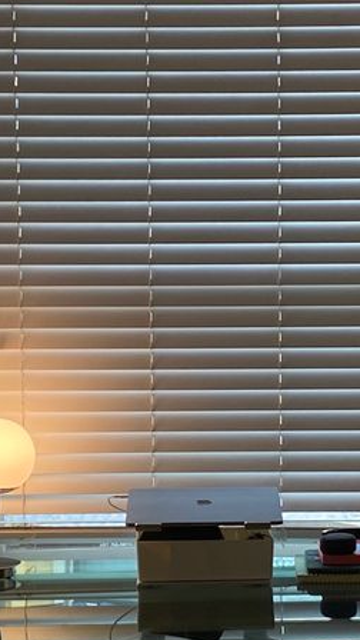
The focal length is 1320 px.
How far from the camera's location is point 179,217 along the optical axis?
276 cm

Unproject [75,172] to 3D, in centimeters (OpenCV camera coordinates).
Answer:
(-22, -31, 276)

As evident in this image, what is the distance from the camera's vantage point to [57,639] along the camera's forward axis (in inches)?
82.8

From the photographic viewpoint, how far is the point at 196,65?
108 inches

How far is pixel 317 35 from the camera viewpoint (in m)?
2.74

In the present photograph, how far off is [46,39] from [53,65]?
0.05 metres

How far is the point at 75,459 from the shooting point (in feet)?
9.11

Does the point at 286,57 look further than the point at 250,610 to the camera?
Yes

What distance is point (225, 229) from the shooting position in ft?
9.08

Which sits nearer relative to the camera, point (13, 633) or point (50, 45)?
point (13, 633)

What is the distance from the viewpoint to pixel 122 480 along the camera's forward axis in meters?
2.78

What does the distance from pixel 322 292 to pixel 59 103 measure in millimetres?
672

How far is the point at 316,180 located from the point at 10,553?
39.3 inches

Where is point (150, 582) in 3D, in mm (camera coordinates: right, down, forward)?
(-54, 479, 2395)

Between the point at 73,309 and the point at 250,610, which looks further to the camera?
the point at 73,309

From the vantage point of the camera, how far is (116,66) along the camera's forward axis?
9.02 feet

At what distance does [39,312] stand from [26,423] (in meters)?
0.24

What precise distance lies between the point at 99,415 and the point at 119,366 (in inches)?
4.4

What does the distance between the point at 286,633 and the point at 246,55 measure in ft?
4.05

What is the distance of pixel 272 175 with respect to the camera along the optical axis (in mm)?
2749

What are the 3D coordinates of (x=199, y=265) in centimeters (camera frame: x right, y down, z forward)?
(4, -12, 278)
